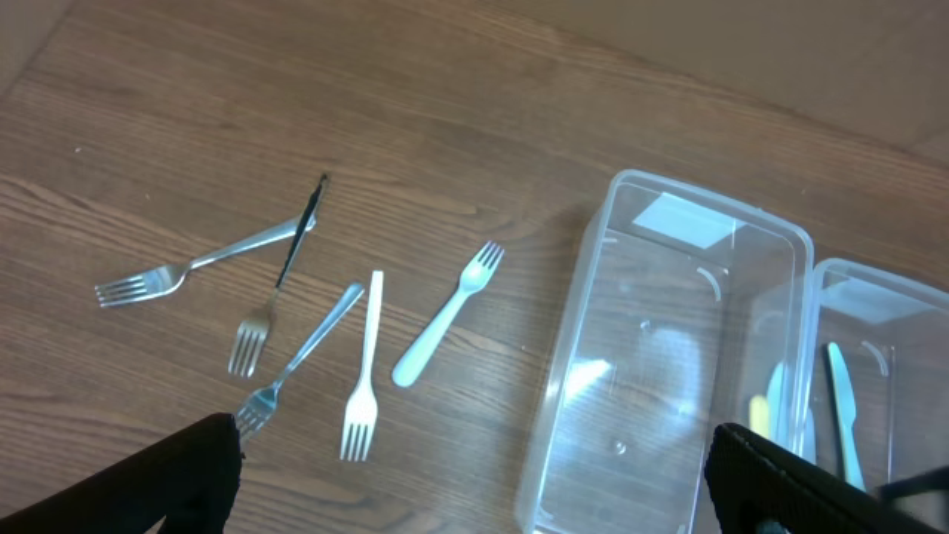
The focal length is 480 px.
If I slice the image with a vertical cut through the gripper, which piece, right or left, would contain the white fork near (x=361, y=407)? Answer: left
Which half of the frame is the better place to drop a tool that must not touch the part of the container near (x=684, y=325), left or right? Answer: left
